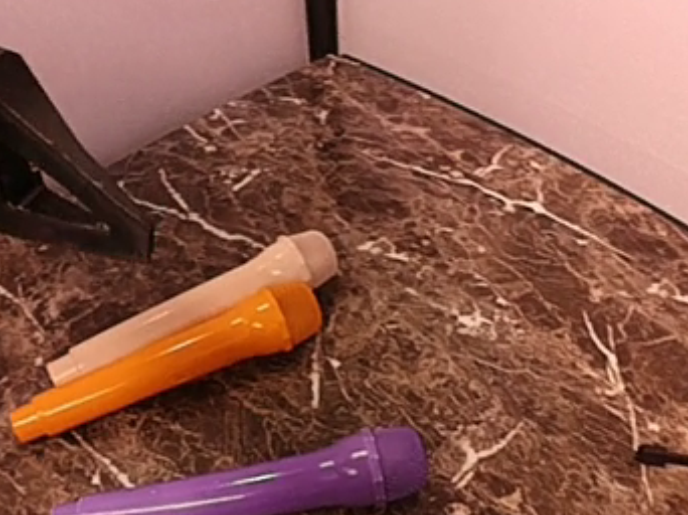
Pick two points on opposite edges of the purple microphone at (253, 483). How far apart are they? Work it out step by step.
Physical size ≈ 23.2 cm
Edges: (52, 511), (427, 459)
Size in pixels = √((427 − 52)² + (511 − 459)²) = 379 px
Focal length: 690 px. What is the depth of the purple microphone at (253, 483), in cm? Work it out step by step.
Distance from the camera = focal length × physical size / size in pixels = 690 × 23.2 / 379 = 42.2 cm
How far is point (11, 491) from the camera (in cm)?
44.5
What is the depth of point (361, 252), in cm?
57.7
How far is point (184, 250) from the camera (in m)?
0.59
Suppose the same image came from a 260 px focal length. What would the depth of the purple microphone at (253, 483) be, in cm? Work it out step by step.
Distance from the camera = focal length × physical size / size in pixels = 260 × 23.2 / 379 = 15.9 cm
